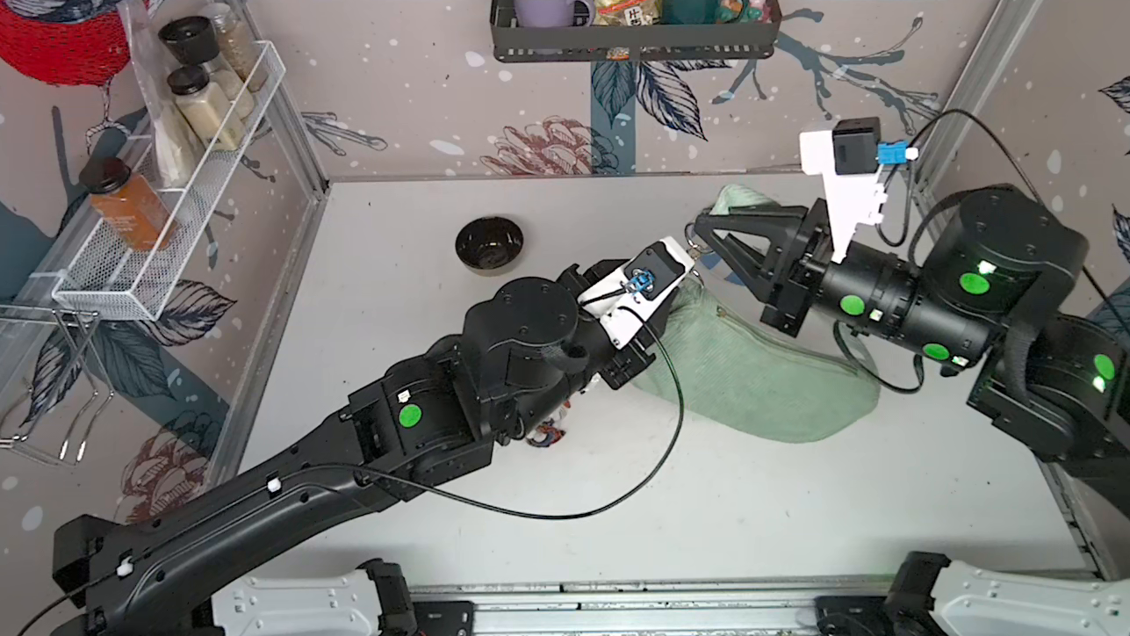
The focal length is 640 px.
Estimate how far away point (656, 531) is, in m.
0.828
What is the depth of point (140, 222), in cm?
68.4
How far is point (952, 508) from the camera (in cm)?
85.5
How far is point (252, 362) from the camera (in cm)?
104.0
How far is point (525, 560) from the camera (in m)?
0.805
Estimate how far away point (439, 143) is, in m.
1.227
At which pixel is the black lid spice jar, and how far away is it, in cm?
(188, 39), 78.1 cm
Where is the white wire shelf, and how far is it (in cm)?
(134, 284), 63.0 cm
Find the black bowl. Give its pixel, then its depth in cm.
(481, 240), 107.6 cm
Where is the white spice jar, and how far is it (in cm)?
(191, 88), 75.7 cm
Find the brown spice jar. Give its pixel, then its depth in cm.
(239, 43), 86.1 cm
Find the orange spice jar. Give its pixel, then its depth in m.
(123, 198), 0.663 m
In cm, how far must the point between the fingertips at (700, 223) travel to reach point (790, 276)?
8.1
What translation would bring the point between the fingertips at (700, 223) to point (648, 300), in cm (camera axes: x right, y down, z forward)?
-4.4, 5.6, -4.1
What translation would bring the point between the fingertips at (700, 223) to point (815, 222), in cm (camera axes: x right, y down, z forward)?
7.5, 0.0, -4.2
